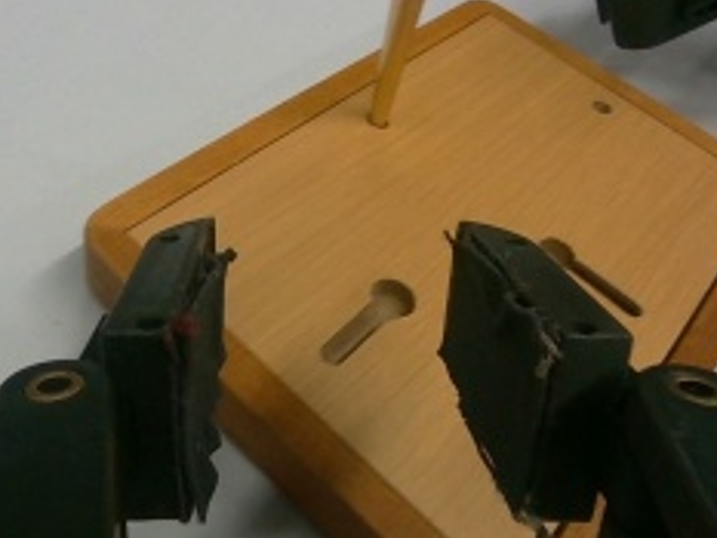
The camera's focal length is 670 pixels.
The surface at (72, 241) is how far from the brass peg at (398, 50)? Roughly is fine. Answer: 94 mm.
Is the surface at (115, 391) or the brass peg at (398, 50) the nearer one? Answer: The surface at (115, 391).
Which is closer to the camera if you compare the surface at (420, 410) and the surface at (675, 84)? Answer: The surface at (420, 410).
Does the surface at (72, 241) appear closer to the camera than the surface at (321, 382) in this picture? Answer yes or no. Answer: No.
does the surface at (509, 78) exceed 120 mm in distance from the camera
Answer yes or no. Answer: Yes.
